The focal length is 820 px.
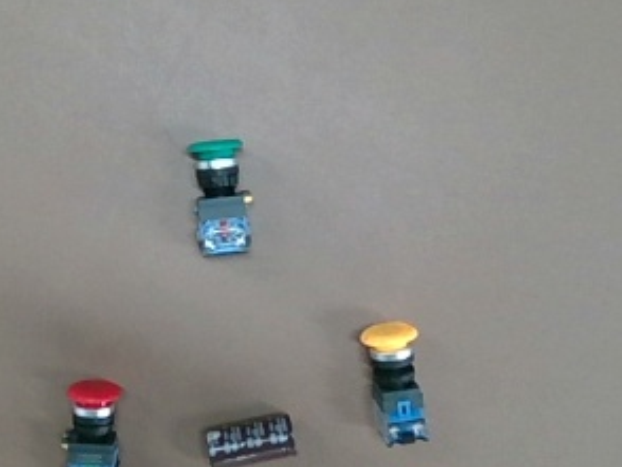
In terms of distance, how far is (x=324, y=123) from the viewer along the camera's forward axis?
1.921 feet

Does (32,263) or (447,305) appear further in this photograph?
(447,305)

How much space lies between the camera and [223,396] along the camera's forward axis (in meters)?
0.588

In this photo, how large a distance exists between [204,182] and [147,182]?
0.154ft

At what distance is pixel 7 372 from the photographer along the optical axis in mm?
565

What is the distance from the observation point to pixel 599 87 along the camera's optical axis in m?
0.610

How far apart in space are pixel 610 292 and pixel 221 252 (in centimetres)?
28.3

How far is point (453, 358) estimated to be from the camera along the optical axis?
1.999 feet

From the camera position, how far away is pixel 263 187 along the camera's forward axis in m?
0.583

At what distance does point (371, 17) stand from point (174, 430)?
1.066 feet

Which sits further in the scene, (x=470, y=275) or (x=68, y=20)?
(x=470, y=275)

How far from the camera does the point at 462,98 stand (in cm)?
59.8

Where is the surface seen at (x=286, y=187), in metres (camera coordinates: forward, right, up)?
(0.585, -0.019, 0.033)

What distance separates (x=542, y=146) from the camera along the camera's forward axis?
1.994 ft

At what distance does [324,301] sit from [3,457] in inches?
10.21

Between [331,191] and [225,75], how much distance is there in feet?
0.364

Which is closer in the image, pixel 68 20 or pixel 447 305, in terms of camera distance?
pixel 68 20

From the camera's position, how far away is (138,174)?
0.569 metres

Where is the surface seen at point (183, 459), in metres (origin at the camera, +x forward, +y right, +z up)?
(0.587, -0.093, -0.164)

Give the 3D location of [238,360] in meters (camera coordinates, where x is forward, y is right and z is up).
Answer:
(0.588, -0.053, -0.091)

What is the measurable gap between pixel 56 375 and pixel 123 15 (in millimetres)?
260
